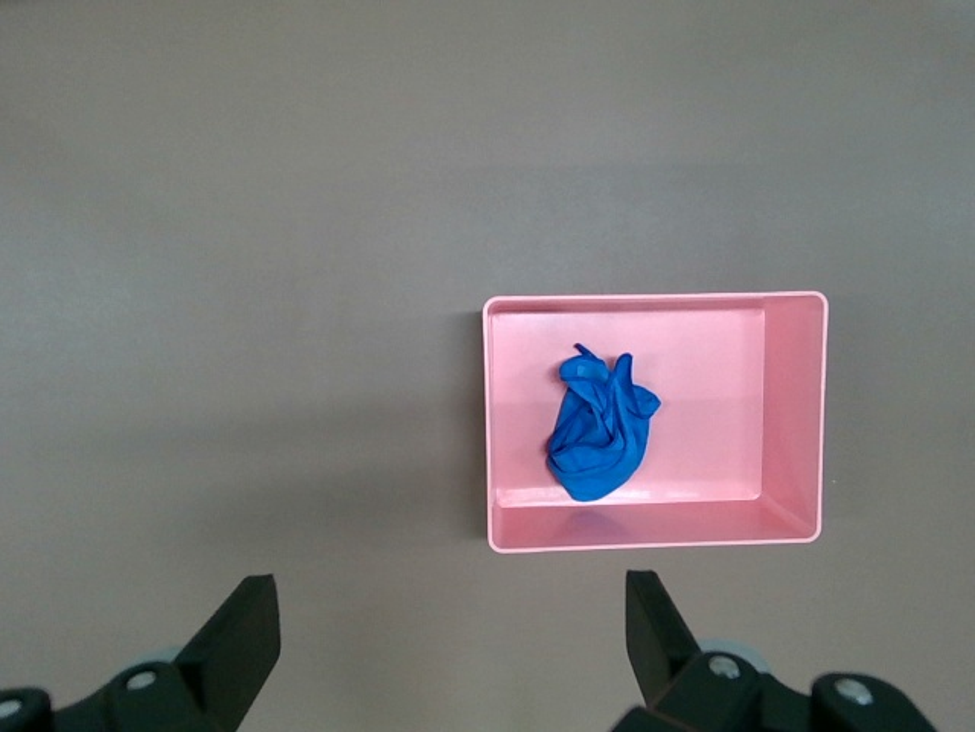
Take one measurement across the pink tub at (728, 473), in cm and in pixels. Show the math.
Actual span: about 33.3 cm
Opposite edges: (486, 424), (823, 420)
Apparent span = sqrt((823 - 486)^2 + (424 - 420)^2) = 337 px
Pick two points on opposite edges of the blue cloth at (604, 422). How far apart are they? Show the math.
Actual span: about 14.3 cm
Opposite edges: (593, 499), (612, 371)
Apparent span = sqrt((612 - 593)^2 + (499 - 371)^2) = 129 px
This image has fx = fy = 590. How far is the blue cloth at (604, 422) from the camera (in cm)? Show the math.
Depth = focal length * actual span / apparent span = 590 * 14.3 / 129 = 65.4 cm
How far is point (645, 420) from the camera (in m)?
0.628
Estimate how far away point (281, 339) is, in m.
0.632
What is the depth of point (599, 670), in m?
0.674
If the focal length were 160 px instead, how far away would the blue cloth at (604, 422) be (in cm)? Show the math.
Depth = focal length * actual span / apparent span = 160 * 14.3 / 129 = 17.7 cm
